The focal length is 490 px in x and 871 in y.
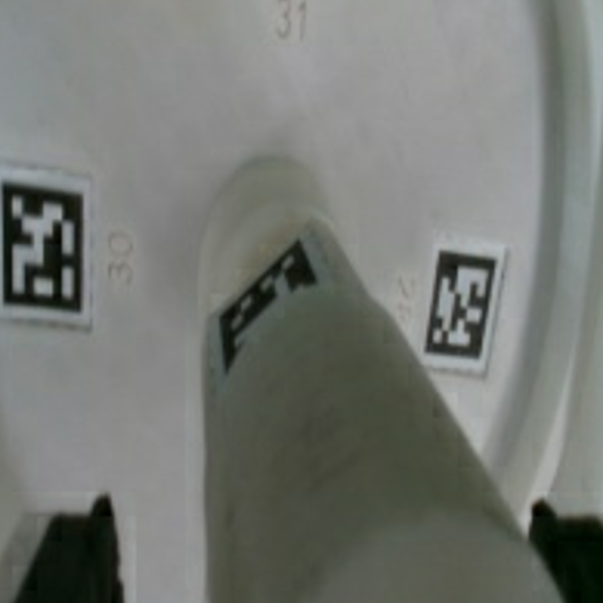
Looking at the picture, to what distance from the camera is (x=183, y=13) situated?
12.4cm

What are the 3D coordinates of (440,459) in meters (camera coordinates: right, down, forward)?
(0.016, 0.010, 0.056)

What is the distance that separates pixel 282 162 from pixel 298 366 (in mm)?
72

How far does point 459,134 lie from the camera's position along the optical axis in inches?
5.76

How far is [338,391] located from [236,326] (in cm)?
3.8

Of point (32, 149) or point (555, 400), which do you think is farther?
point (555, 400)

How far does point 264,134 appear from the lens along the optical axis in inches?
5.32

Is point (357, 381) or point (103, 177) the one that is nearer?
point (357, 381)

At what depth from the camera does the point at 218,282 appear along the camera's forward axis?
119 millimetres

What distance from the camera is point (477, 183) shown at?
0.151 m

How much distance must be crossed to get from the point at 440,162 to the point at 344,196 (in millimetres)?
30

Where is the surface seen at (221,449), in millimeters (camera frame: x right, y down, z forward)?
(-13, 13, 76)

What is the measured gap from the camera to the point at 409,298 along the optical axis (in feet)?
0.509

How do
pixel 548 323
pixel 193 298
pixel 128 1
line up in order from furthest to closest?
pixel 548 323, pixel 193 298, pixel 128 1

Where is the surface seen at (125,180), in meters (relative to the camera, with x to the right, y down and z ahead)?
(-0.048, -0.018, 0.131)

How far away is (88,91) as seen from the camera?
0.407 ft

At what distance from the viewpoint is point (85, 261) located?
13.3 cm

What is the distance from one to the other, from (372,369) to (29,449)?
0.386 ft

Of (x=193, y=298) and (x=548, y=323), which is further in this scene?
(x=548, y=323)

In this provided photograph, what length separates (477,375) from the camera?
0.166 metres

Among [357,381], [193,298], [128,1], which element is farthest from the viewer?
[193,298]

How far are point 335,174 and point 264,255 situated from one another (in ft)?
0.134
